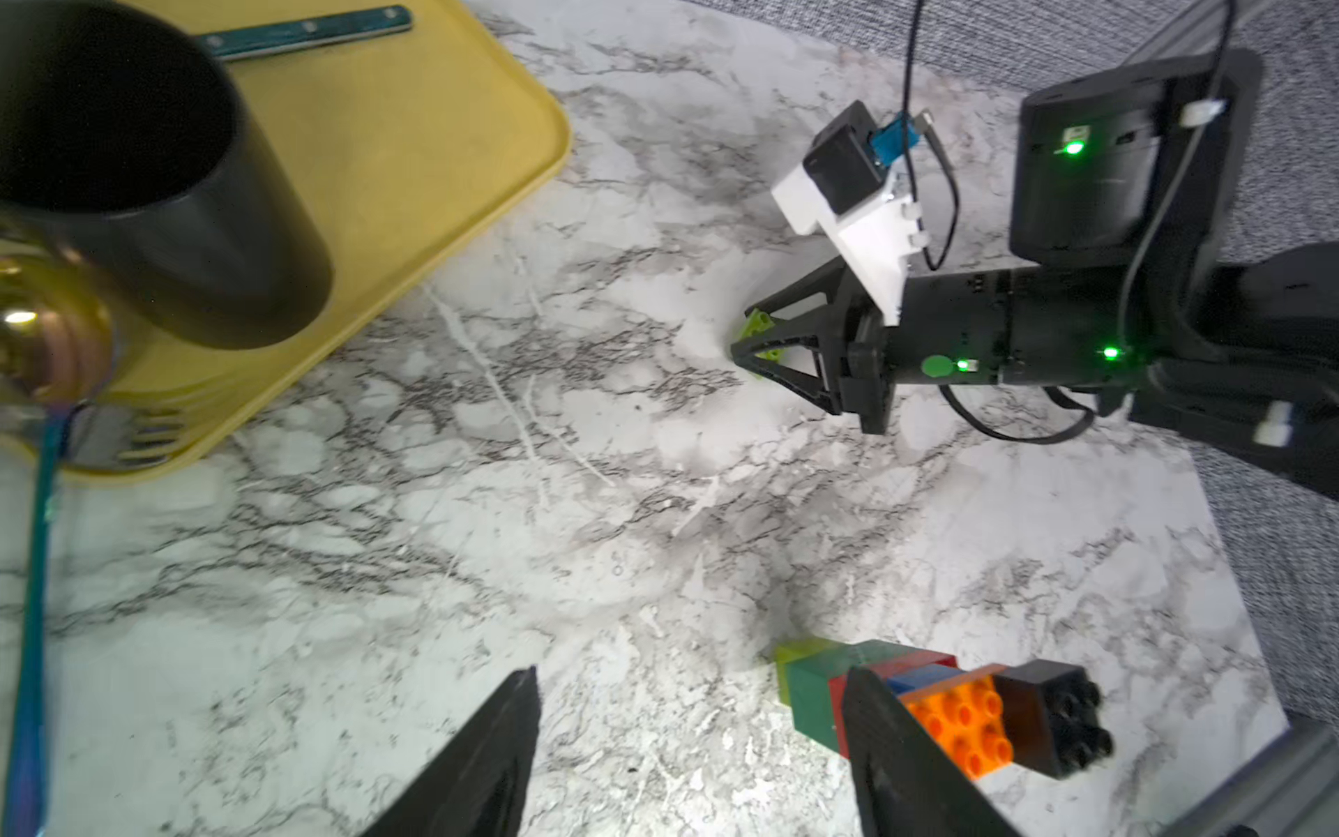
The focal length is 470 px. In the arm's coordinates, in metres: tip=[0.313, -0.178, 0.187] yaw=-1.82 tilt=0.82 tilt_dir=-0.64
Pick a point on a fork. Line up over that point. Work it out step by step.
Fork: at (137, 436)
Going straight down, the gripper lands at: (563, 614)
Gap right in the image ≈ -0.183 m
Gap up in the image ≈ 0.074 m
Image right, in the arm's axes = (cos(yaw), sin(yaw)) = (cos(-1.82), sin(-1.82)) = (-0.247, -0.969)
Image up, in the arm's axes = (-sin(yaw), cos(yaw)) = (0.969, -0.247)
Move = gap right × image right + gap up × image up = -0.183 × (-0.247, -0.969) + 0.074 × (0.969, -0.247) = (0.117, 0.159) m
New position = tip + move = (0.313, -0.178) + (0.117, 0.159) = (0.430, -0.019) m
Distance to move = √(0.117² + 0.159²) = 0.197 m
Lined up to begin with (within 0.02 m)? 0.197 ≥ 0.02, so no
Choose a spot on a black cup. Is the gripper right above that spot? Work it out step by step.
Black cup: at (180, 203)
Going straight down, the gripper lands at: (563, 614)
Gap right in the image ≈ -0.142 m
Gap up in the image ≈ 0.130 m
Image right, in the arm's axes = (cos(yaw), sin(yaw)) = (cos(-1.82), sin(-1.82)) = (-0.247, -0.969)
Image up, in the arm's axes = (-sin(yaw), cos(yaw)) = (0.969, -0.247)
Move = gap right × image right + gap up × image up = -0.142 × (-0.247, -0.969) + 0.130 × (0.969, -0.247) = (0.161, 0.105) m
New position = tip + move = (0.313, -0.178) + (0.161, 0.105) = (0.474, -0.073) m
Distance to move = √(0.161² + 0.105²) = 0.192 m
Lined up (within 0.02 m)? 0.192 ≥ 0.02, so no
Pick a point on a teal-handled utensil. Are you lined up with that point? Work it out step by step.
Teal-handled utensil: at (305, 32)
Going straight down, the gripper lands at: (563, 614)
Gap right in the image ≈ -0.159 m
Gap up in the image ≈ 0.288 m
Image right, in the arm's axes = (cos(yaw), sin(yaw)) = (cos(-1.82), sin(-1.82)) = (-0.247, -0.969)
Image up, in the arm's axes = (-sin(yaw), cos(yaw)) = (0.969, -0.247)
Move = gap right × image right + gap up × image up = -0.159 × (-0.247, -0.969) + 0.288 × (0.969, -0.247) = (0.318, 0.083) m
New position = tip + move = (0.313, -0.178) + (0.318, 0.083) = (0.631, -0.095) m
Distance to move = √(0.318² + 0.083²) = 0.329 m
Lined up (within 0.02 m)? 0.329 ≥ 0.02, so no
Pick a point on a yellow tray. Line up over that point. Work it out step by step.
Yellow tray: at (406, 146)
Going straight down, the gripper lands at: (563, 614)
Gap right in the image ≈ -0.104 m
Gap up in the image ≈ 0.240 m
Image right, in the arm's axes = (cos(yaw), sin(yaw)) = (cos(-1.82), sin(-1.82)) = (-0.247, -0.969)
Image up, in the arm's axes = (-sin(yaw), cos(yaw)) = (0.969, -0.247)
Move = gap right × image right + gap up × image up = -0.104 × (-0.247, -0.969) + 0.240 × (0.969, -0.247) = (0.258, 0.041) m
New position = tip + move = (0.313, -0.178) + (0.258, 0.041) = (0.571, -0.137) m
Distance to move = √(0.258² + 0.041²) = 0.261 m
Lined up to begin with (within 0.02 m)? 0.261 ≥ 0.02, so no
